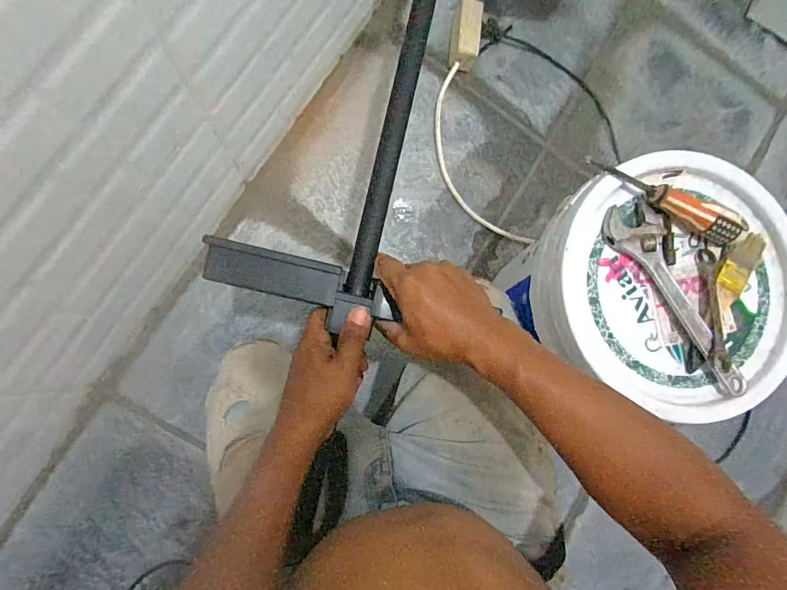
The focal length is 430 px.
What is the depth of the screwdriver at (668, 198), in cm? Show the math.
Opposite edges: (588, 159), (738, 238)
Physical size across the line of sight ≈ 18.9 cm
Apparent size = √((738 − 588)² + (238 − 159)²) = 170 px
Distance from the camera = focal length × physical size / apparent size = 430 × 18.9 / 170 = 47.8 cm
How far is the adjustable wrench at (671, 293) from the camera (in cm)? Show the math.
Opposite edges: (609, 208), (746, 392)
Physical size across the line of sight ≈ 25.8 cm
Apparent size = √((746 − 609)² + (392 − 208)²) = 229 px
Distance from the camera = focal length × physical size / apparent size = 430 × 25.8 / 229 = 48.4 cm
